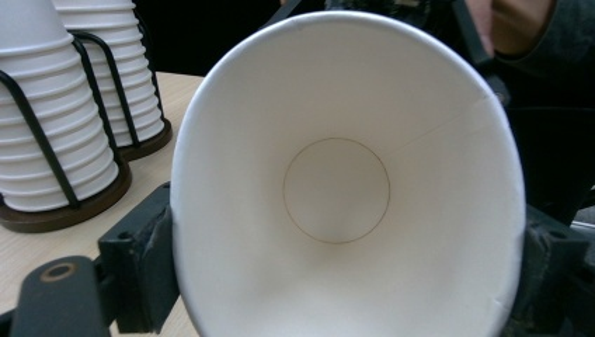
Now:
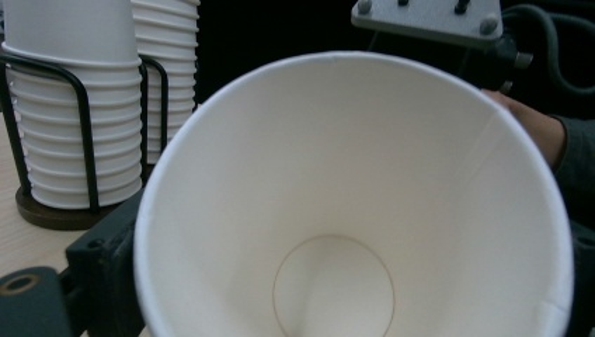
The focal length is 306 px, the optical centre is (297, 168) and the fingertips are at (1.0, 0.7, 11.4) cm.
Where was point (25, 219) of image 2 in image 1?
[8, 229]
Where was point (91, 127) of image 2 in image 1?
[39, 121]
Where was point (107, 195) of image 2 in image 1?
[83, 188]
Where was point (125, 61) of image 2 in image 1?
[53, 40]
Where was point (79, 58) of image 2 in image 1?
out of view
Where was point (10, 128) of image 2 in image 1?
out of view
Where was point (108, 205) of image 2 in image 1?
[89, 197]
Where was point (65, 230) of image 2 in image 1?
[50, 232]
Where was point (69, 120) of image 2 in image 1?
[10, 119]
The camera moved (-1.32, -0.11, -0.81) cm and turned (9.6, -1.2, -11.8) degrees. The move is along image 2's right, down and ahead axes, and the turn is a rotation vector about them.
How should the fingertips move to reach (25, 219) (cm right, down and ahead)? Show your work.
In image 1: (8, 229)
Lens distortion: small
Without the rotation = (8, 229) rotated by (-9.6, 1.2, 11.8) degrees = (-1, 220)
Disparity in x = -1 - 25 = -26 px
Pixels from centre = -1 - 297 = -298 px
Depth = (focal length * move right - pixels from centre * move ahead) / disparity = (306 * (-1.32) - (-298) * (-0.81)) / (-26) = (-403.92 - 241.38) / (-26) = -645.3 / (-26) = 24.8 cm
Right of the camera: about -22.3 cm
Down from the camera: about 4.2 cm
Offset = (right, down, depth) - fingertips = (-22.3, 4.2, 24.8) - (1.0, 0.7, 11.4) = (-23.3, 3.5, 13.4) cm
Would the fingertips close on that exact spot? no
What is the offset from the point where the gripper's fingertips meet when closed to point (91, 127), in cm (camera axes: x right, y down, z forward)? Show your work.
In image 1: (39, 121)
Lens distortion: small
Without the rotation = (39, 121) rotated by (-9.6, 1.2, 11.8) degrees = (65, 124)
Disparity in x = 65 - 91 = -26 px
Pixels from centre = 65 - 297 = -232 px
Depth = (focal length * move right - pixels from centre * move ahead) / disparity = (306 * (-1.32) - (-232) * (-0.81)) / (-26) = (-403.92 - 187.92) / (-26) = -591.84 / (-26) = 22.8 cm
Right of the camera: about -15.5 cm
Down from the camera: about -3.2 cm
Offset = (right, down, depth) - fingertips = (-15.5, -3.2, 22.8) - (1.0, 0.7, 11.4) = (-16.5, -3.9, 11.4) cm
Would the fingertips close on that exact spot? no
